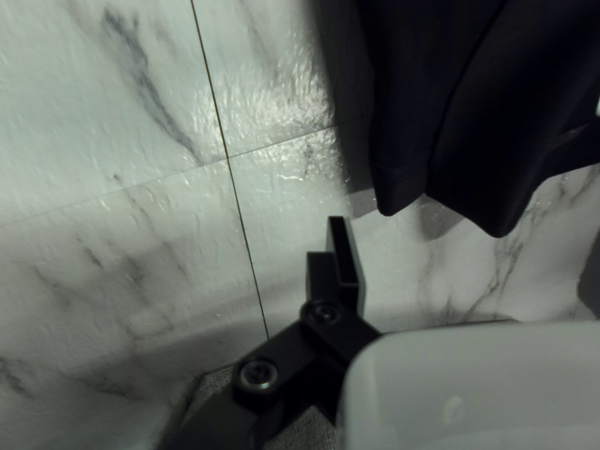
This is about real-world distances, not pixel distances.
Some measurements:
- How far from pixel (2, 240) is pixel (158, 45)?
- 4.0 in.
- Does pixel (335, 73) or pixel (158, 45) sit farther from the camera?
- Pixel (335, 73).
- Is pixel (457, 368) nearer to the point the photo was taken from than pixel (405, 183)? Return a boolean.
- True
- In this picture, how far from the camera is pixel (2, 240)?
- 7.0 in.
